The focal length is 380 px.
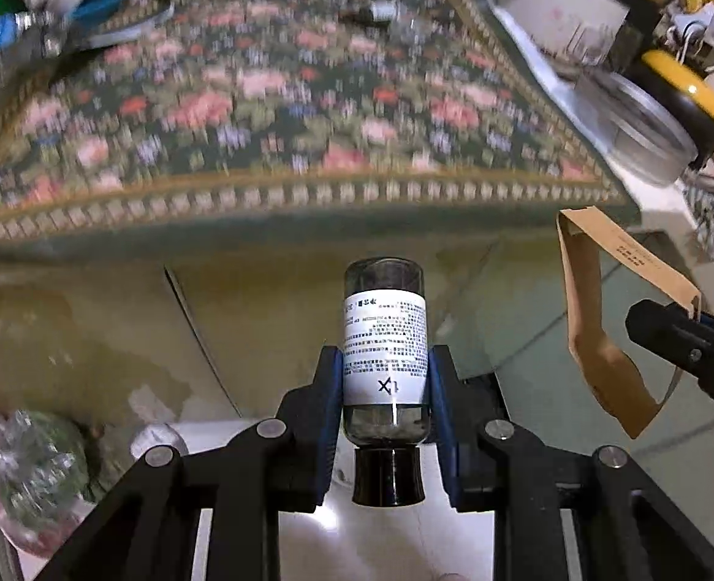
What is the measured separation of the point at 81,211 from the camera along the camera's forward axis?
0.223 metres

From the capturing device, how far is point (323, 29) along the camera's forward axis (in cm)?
44.1

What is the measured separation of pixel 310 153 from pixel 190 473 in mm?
266

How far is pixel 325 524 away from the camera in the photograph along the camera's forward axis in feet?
2.531

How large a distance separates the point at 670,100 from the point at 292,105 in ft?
2.118

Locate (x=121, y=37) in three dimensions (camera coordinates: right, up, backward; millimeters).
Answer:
(-338, 336, -357)

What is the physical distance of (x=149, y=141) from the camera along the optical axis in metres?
0.270

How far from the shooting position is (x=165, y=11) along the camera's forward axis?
42.1 cm

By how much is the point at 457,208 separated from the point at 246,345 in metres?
0.331

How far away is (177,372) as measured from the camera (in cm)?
53.1

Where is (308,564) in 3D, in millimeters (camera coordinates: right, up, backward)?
(-127, -646, -711)

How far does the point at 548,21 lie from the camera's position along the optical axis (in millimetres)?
435

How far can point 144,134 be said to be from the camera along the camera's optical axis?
273mm

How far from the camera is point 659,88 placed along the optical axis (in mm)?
440

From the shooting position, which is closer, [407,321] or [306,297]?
[407,321]

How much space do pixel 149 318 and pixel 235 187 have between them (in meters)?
0.208

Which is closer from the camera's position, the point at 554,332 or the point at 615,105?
the point at 615,105

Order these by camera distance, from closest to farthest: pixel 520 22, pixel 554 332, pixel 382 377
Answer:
1. pixel 382 377
2. pixel 520 22
3. pixel 554 332

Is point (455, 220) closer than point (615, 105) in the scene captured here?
Yes

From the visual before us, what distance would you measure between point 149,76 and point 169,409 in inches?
25.38

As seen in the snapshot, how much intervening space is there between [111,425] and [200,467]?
2.999ft

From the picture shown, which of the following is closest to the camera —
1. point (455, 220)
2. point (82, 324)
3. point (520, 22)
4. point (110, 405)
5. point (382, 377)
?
point (382, 377)

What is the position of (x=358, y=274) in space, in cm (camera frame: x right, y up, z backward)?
(0.1, 0.5, -12.4)
